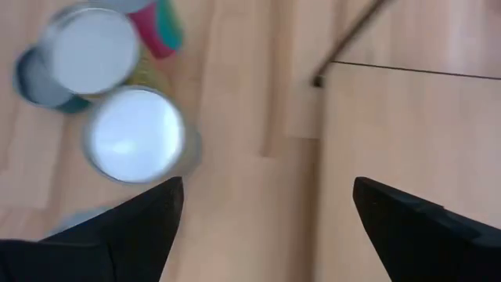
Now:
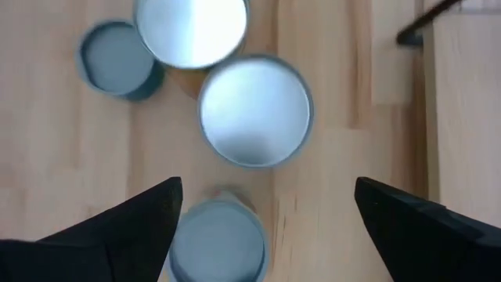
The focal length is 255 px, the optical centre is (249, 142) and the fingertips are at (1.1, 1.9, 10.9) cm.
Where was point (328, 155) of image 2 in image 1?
[239, 178]
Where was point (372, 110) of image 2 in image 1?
[284, 141]
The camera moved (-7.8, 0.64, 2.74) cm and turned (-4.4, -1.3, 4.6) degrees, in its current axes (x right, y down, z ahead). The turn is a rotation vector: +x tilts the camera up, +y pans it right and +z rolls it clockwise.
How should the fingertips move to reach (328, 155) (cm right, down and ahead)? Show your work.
Same point in image 1: (239, 178)
Lens distortion: small
With the camera's turn undone = (239, 178) rotated by (4.4, 1.3, -4.6) degrees = (247, 159)
Disparity in x = 247 - 328 = -81 px
Pixels from centre = 247 - 249 = -2 px
Depth = (focal length * move right - pixels from centre * move ahead) / disparity = (255 * (-7.8) - (-2) * 2.74) / (-81) = (-1989 - (-5.48)) / (-81) = -1983.52 / (-81) = 24.5 cm
Right of the camera = (x - centre x) * depth / focal length = (328 - 249) * 24.5 / 255 = 7.6 cm
Down from the camera = (y - centre y) * depth / focal length = (155 - 142) * 24.5 / 255 = 1.2 cm
Offset = (right, down, depth) - fingertips = (7.6, 1.2, 24.5) - (1.1, 1.9, 10.9) = (6.5, -0.7, 13.6) cm
Between the fingers? no
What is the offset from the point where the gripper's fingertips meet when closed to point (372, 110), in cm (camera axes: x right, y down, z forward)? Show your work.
Same point in image 1: (284, 141)
Lens distortion: small
With the camera's turn undone = (284, 141) rotated by (4.4, 1.3, -4.6) degrees = (289, 118)
Disparity in x = 289 - 372 = -83 px
Pixels from centre = 289 - 249 = 40 px
Depth = (focal length * move right - pixels from centre * move ahead) / disparity = (255 * (-7.8) - 40 * 2.74) / (-83) = (-1989 - 109.6) / (-83) = -2098.6 / (-83) = 25.3 cm
Right of the camera = (x - centre x) * depth / focal length = (372 - 249) * 25.3 / 255 = 12.2 cm
Down from the camera = (y - centre y) * depth / focal length = (110 - 142) * 25.3 / 255 = -3.2 cm
Offset = (right, down, depth) - fingertips = (12.2, -3.2, 25.3) - (1.1, 1.9, 10.9) = (11.1, -5.1, 14.4) cm
Between the fingers? no
